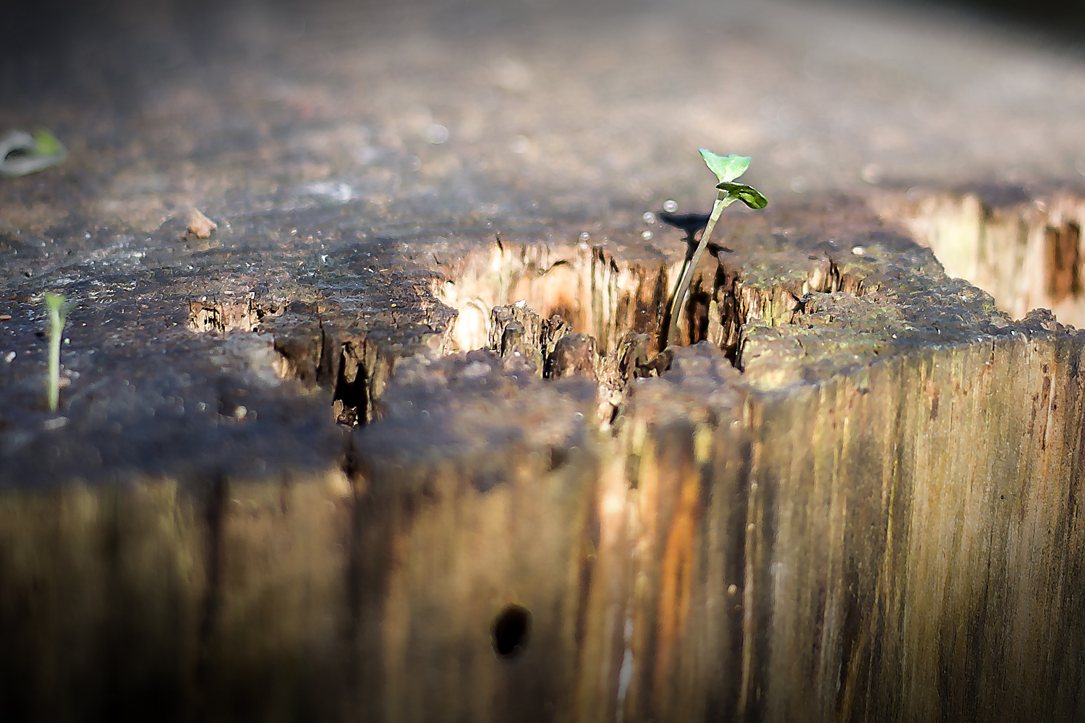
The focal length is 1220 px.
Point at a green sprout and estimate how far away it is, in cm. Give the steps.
Position in the image: (722, 201)
Opposite edges: (664, 344), (740, 157)
Size in pixels = √((740 - 664)² + (344 - 157)²) = 202 px
Physical size ≈ 3.7 cm
Distance = focal length · physical size / size in pixels = 1220 · 3.7 / 202 = 22.3 cm
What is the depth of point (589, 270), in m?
0.23
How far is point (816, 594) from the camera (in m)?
0.19
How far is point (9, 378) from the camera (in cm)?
17.8
